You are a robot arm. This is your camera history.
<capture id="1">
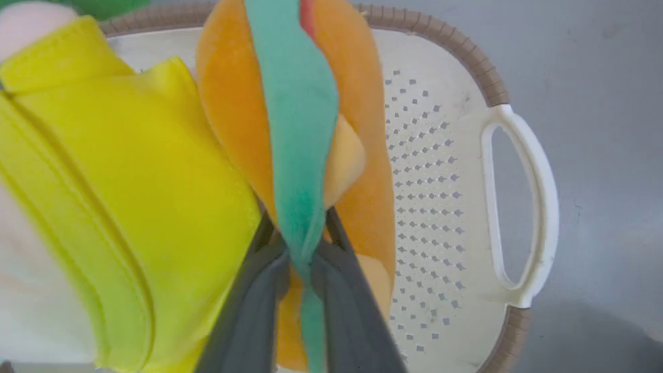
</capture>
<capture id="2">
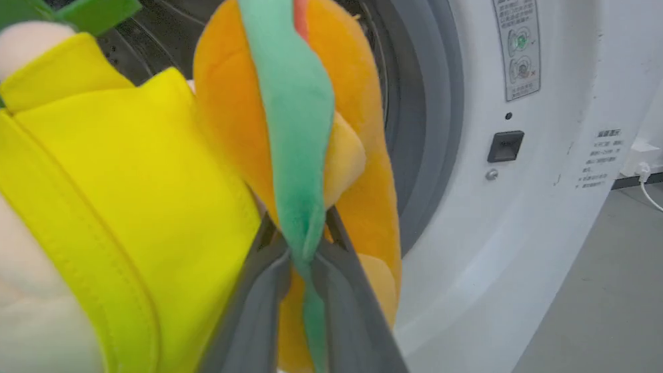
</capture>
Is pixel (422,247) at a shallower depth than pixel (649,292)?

yep

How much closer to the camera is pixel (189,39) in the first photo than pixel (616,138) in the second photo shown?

0.046 m

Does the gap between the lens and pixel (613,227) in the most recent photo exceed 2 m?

nope

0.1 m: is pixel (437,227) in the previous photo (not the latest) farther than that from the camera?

yep

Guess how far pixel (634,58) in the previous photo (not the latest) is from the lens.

about 0.404 m

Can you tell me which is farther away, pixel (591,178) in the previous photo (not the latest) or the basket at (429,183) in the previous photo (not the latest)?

pixel (591,178) in the previous photo (not the latest)

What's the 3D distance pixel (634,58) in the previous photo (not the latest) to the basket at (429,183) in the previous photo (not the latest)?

about 0.360 m

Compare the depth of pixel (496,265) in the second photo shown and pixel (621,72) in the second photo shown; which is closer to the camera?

pixel (621,72) in the second photo shown

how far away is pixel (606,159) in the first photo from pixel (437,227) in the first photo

about 0.278 m

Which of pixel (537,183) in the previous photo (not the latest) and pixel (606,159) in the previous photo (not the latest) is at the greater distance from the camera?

pixel (606,159) in the previous photo (not the latest)

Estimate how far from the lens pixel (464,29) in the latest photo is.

about 0.188 m

